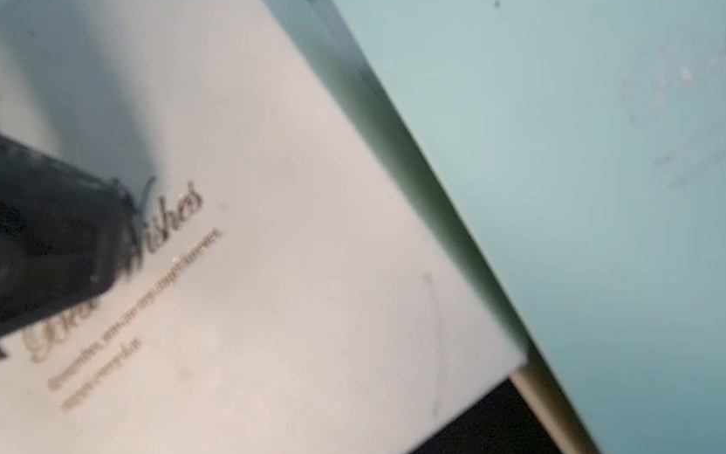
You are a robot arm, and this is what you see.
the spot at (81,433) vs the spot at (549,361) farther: spot at (81,433)
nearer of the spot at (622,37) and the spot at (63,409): spot at (622,37)
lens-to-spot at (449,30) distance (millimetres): 81
